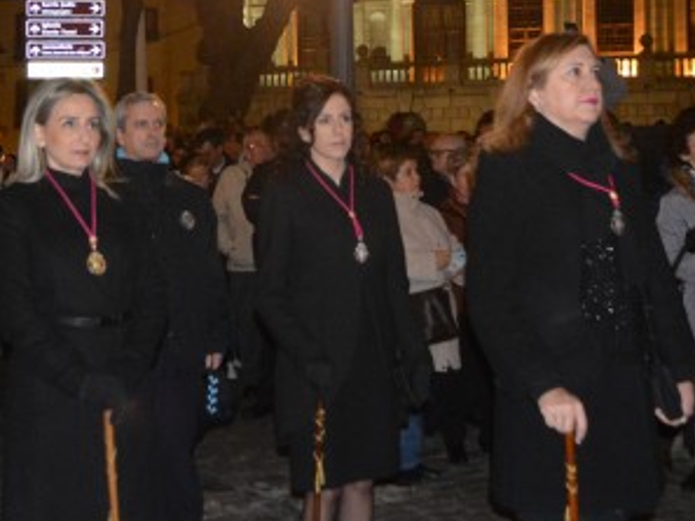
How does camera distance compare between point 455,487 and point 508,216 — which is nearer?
point 508,216

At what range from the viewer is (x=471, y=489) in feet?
26.4

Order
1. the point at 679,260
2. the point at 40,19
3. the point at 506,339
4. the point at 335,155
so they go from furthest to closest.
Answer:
1. the point at 40,19
2. the point at 679,260
3. the point at 335,155
4. the point at 506,339

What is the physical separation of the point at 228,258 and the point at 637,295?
6.42 metres

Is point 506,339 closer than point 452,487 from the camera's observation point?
Yes

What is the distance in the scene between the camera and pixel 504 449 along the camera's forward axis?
4473mm

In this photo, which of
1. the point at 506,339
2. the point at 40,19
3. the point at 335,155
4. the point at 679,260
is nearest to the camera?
the point at 506,339

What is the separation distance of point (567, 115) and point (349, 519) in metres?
1.78

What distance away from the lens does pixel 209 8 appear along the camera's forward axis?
69.7 ft

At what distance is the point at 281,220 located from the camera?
5114 millimetres

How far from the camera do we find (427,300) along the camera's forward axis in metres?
8.08

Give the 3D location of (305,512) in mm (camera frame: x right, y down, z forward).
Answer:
(-166, 959, 5249)

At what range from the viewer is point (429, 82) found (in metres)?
50.3

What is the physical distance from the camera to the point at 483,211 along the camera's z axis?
4427 mm

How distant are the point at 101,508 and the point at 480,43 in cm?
5246

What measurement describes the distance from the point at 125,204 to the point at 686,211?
4294mm

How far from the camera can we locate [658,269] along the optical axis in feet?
14.7

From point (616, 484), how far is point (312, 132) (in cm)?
175

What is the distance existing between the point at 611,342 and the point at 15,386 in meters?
1.91

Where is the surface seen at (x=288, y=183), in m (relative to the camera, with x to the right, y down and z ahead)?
(-0.22, -0.30, 5.16)

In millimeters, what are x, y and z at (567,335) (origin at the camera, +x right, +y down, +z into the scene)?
(674, 227, 4290)

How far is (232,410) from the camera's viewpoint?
8.94m
